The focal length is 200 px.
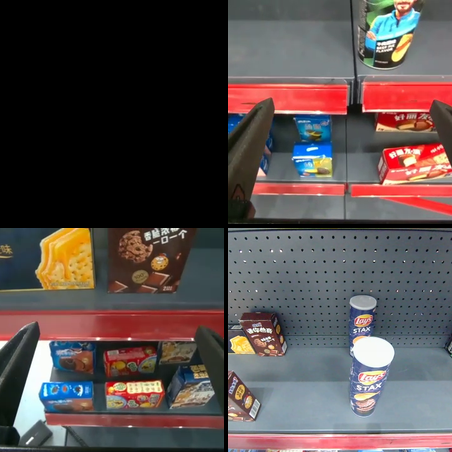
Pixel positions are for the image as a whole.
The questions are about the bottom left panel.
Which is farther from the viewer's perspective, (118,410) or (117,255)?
(118,410)

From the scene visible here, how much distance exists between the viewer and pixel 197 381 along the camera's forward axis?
471 millimetres

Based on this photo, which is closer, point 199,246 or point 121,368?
point 199,246

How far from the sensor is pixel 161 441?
0.87 m

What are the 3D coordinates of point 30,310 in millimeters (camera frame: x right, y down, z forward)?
(-98, -35, 242)

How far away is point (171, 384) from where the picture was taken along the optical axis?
21.53 inches

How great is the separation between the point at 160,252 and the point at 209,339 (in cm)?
13.3

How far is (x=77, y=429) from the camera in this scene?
0.91 metres

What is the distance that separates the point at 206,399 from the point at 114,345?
28.0 centimetres

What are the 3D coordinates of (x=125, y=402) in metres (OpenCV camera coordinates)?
(0.036, 0.167, 0.551)

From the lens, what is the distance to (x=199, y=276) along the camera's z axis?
28.8 centimetres

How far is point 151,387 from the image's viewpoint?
0.53 meters

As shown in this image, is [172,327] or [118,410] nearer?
[172,327]

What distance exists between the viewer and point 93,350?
1.905 ft

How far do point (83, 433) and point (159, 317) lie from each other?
2.657 ft

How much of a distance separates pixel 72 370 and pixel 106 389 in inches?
5.83

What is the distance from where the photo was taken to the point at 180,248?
212 mm
